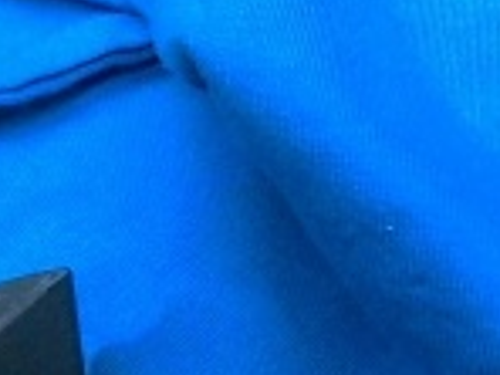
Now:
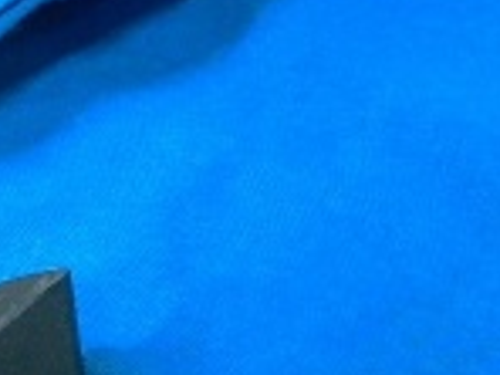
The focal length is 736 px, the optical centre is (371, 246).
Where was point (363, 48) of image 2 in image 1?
out of view
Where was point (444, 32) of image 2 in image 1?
out of view
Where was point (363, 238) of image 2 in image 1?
out of view
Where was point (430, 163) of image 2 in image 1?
out of view
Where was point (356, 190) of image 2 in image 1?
out of view
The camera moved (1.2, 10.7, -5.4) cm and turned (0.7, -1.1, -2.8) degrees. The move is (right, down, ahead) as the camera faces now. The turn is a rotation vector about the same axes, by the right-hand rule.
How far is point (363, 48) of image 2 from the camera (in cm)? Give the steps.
In image 1: out of view, so can't triangulate
Depth ≈ 11.2 cm
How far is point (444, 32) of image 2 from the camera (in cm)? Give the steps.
In image 1: out of view, so can't triangulate
Depth ≈ 11.4 cm
